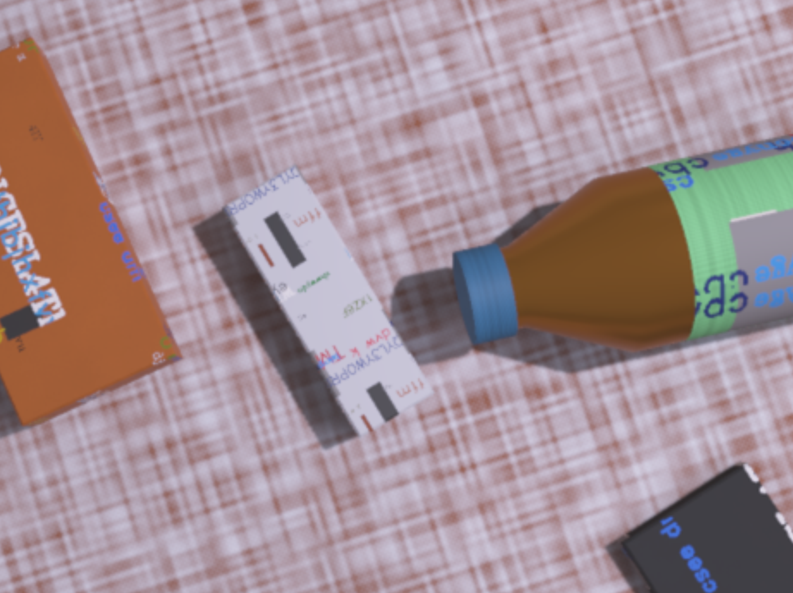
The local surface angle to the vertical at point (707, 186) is 56 deg.
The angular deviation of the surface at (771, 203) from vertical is 78 deg.
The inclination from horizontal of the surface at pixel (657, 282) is 20 deg.
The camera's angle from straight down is 6 deg.
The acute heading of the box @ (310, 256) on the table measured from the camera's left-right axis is 59 deg.
